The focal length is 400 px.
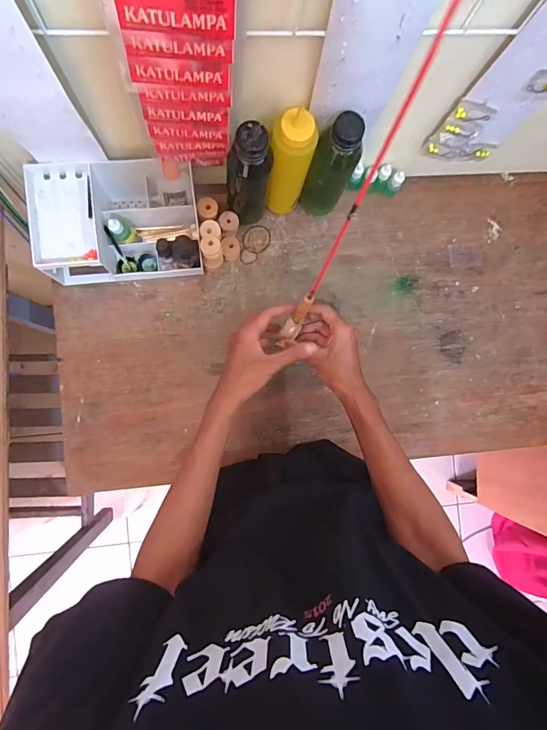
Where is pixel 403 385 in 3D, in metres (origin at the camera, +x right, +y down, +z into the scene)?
(0.227, 0.040, 0.697)

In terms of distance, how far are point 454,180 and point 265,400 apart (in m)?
0.506

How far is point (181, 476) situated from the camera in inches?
17.41

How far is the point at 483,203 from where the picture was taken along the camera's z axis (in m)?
0.732

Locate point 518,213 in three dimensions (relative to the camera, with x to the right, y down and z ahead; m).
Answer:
(0.436, -0.265, 0.730)

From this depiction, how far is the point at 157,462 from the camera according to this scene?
2.086ft

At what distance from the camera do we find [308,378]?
2.183 ft

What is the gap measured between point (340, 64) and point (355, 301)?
1.094 feet

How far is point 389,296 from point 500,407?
0.915 ft

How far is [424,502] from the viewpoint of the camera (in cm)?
45.2

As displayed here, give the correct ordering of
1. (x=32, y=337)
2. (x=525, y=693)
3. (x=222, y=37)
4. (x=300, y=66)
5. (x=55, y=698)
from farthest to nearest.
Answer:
(x=32, y=337) → (x=300, y=66) → (x=222, y=37) → (x=55, y=698) → (x=525, y=693)

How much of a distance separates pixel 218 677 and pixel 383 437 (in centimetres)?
32.3

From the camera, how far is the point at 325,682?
0.222 meters

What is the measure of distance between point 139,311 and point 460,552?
1.843 ft

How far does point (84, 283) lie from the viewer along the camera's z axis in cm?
64.5

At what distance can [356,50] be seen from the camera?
1.418 ft

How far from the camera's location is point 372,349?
70.0cm

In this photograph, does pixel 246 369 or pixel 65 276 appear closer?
pixel 246 369

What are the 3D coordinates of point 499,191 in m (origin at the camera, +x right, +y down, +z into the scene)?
(0.404, -0.305, 0.733)

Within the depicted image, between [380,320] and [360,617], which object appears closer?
[360,617]

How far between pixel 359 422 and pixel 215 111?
410 mm

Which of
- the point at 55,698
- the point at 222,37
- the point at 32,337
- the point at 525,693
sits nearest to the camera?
the point at 525,693

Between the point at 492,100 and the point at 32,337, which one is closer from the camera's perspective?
the point at 492,100
